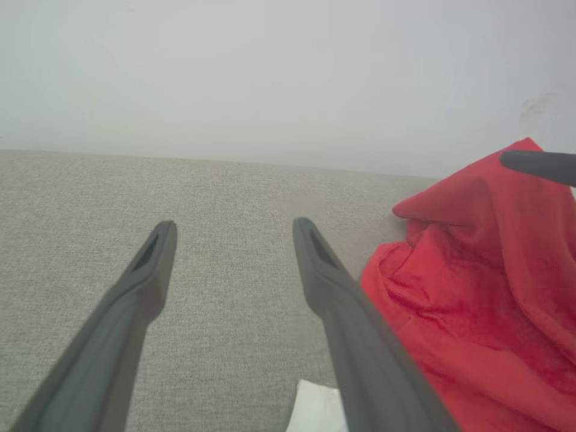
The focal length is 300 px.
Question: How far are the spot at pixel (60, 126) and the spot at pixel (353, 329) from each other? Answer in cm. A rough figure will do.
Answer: 63 cm

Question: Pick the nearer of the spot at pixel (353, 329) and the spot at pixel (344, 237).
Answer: the spot at pixel (353, 329)

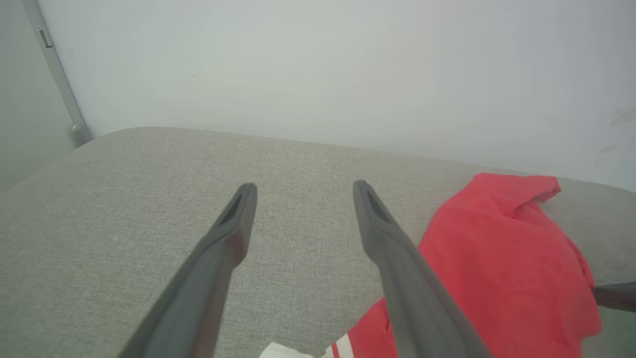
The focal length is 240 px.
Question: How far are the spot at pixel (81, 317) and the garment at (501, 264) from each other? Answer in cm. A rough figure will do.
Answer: 35 cm

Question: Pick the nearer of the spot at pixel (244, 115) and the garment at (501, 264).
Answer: the garment at (501, 264)

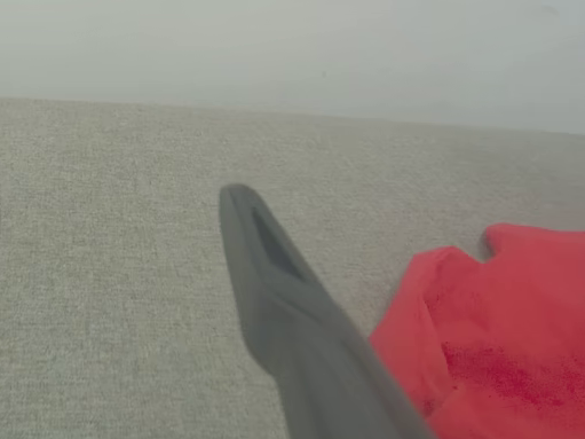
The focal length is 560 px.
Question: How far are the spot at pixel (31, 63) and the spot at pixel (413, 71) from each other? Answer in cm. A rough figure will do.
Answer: 44 cm

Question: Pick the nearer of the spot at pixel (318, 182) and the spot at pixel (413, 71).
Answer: the spot at pixel (318, 182)

